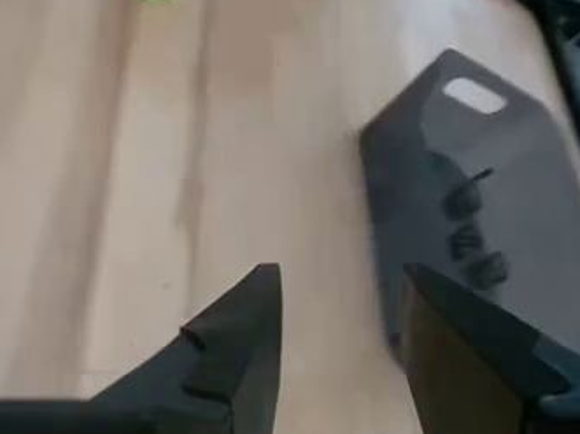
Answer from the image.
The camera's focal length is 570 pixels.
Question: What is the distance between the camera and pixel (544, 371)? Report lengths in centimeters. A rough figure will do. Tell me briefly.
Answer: Maybe 7cm.

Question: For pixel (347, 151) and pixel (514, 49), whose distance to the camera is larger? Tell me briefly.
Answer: Looks like pixel (514, 49).

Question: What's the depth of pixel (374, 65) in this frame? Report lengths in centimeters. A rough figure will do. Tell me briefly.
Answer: 46cm or so.

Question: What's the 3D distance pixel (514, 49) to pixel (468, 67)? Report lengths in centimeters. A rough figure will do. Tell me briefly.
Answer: Somewhere around 34cm.

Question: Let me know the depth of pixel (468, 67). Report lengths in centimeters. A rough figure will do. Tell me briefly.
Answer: Roughly 37cm from the viewpoint.

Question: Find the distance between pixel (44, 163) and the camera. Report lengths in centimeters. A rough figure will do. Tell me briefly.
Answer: About 25cm from the camera.

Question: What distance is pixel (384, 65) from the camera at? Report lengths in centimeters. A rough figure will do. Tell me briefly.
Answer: Somewhere near 47cm.

